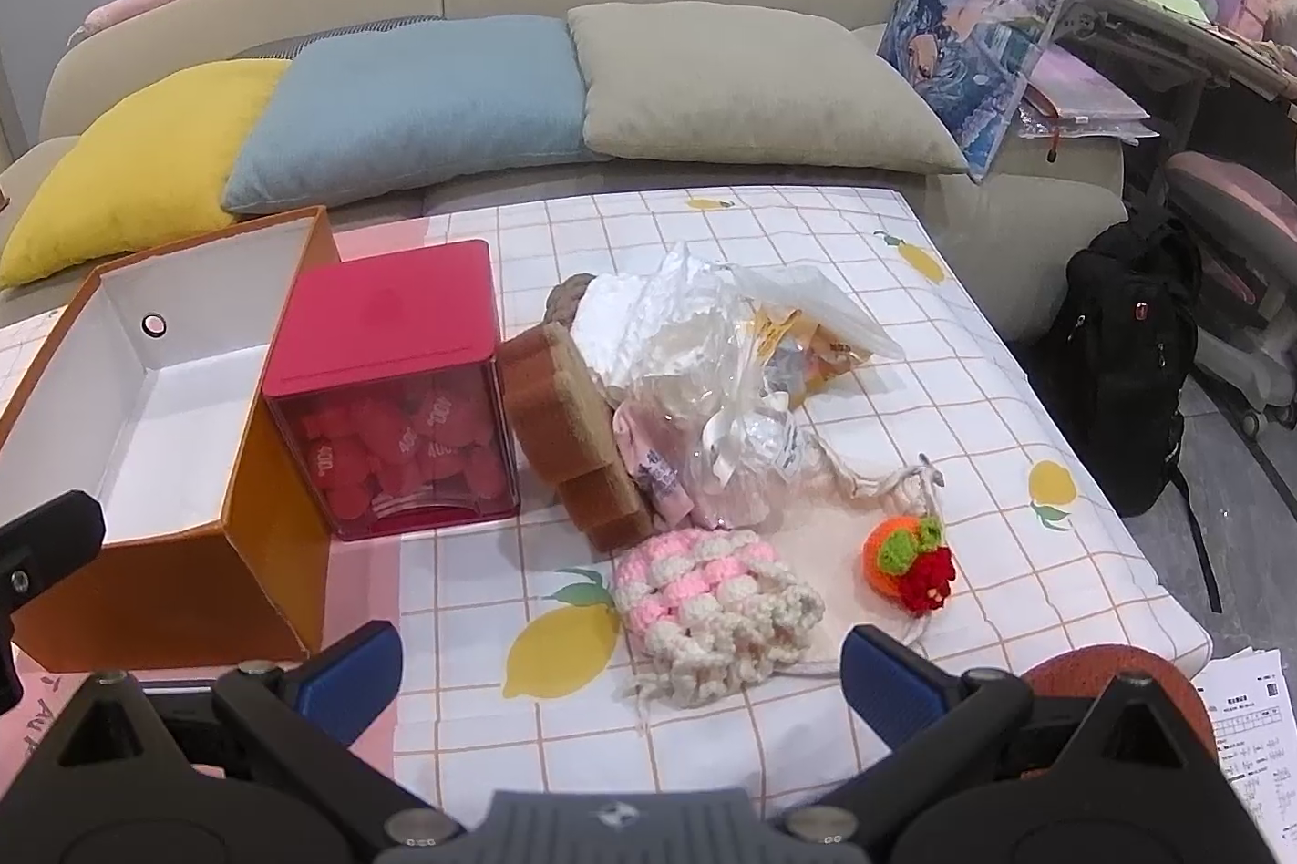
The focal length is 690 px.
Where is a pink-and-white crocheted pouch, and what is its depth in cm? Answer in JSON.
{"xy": [708, 601], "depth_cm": 30.4}
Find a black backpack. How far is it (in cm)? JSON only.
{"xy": [1126, 346], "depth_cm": 72.5}
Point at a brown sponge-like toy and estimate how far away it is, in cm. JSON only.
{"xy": [581, 437], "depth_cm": 29.9}
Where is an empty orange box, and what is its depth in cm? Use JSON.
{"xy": [180, 417], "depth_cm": 45.1}
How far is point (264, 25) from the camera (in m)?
1.013
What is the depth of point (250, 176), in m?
0.615
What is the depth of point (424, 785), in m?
0.283
